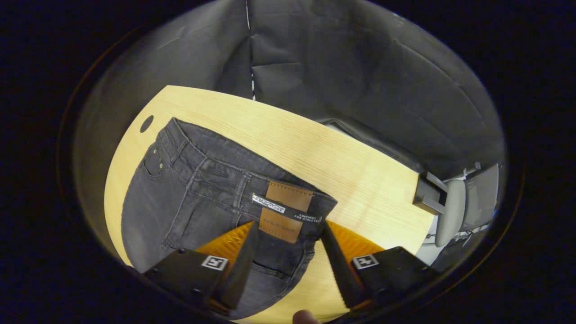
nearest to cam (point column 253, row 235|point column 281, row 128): point column 253, row 235
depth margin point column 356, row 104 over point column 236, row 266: 68.9 centimeters
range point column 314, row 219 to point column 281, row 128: 13.7 centimeters
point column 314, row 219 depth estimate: 13.7 centimeters
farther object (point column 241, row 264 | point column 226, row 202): point column 226, row 202
